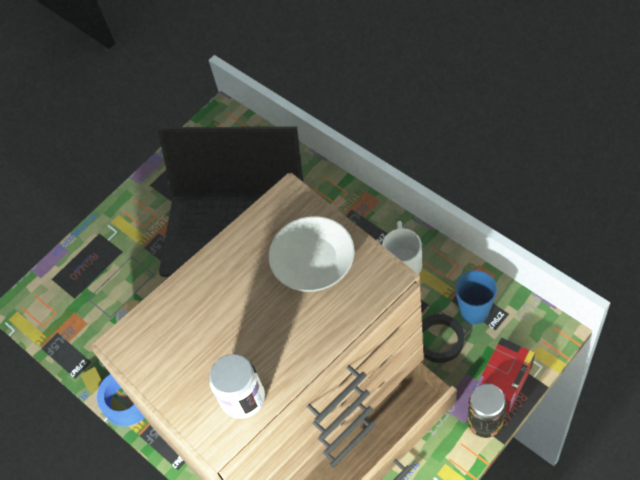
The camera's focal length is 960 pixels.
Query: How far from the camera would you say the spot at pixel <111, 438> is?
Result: 9.8 ft
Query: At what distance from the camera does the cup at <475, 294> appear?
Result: 6.7 ft
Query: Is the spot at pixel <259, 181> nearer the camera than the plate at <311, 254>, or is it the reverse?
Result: the plate at <311, 254>
